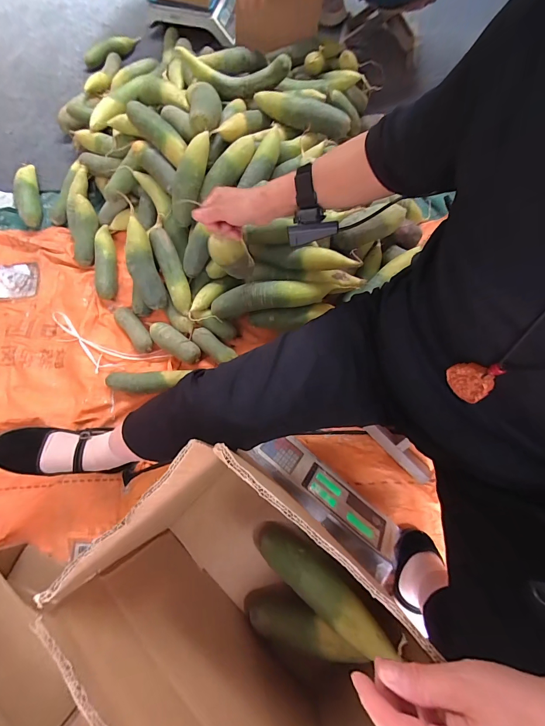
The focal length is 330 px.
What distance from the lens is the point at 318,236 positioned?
45.8cm

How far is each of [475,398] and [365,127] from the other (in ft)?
3.090

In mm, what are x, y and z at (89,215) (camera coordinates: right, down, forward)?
(-490, -397, 863)

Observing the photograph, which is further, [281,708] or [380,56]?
[380,56]

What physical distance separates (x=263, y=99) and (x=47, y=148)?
2.461ft

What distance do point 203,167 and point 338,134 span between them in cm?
34.6

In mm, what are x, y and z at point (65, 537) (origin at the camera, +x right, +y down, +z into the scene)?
(-433, 363, 691)

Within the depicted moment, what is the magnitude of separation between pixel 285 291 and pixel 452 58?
127.4cm

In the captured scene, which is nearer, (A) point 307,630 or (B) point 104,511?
(A) point 307,630

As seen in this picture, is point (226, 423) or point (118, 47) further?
point (118, 47)

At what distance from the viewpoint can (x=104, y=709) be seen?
24.9cm

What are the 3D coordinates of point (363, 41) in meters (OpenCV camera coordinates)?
(0.295, -1.048, 1.051)

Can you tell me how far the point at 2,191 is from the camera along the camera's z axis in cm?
95.0

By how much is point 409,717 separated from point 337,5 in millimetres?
1666

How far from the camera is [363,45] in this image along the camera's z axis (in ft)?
3.441

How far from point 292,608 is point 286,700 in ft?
0.323

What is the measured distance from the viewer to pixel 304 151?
773 millimetres

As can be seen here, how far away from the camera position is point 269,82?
2.686 ft

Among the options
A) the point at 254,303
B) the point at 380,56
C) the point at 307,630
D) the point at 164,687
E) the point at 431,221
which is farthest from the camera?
the point at 380,56

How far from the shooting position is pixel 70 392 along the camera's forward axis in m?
0.772

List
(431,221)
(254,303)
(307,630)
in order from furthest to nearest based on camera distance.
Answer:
(431,221) > (254,303) > (307,630)

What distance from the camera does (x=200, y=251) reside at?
75.0cm

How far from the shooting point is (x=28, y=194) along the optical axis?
0.926 m
